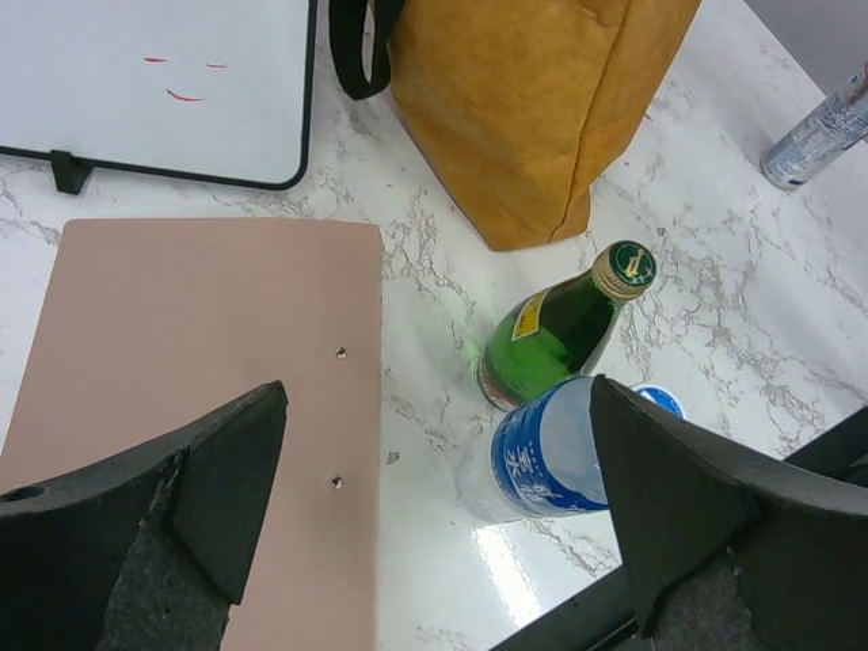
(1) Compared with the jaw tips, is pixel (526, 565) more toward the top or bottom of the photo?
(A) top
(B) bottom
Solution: B
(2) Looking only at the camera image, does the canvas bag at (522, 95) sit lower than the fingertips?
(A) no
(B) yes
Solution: A
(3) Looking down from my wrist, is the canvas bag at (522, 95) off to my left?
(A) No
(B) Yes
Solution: A
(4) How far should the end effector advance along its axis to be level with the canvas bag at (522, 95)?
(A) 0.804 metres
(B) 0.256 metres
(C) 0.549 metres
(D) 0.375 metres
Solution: B
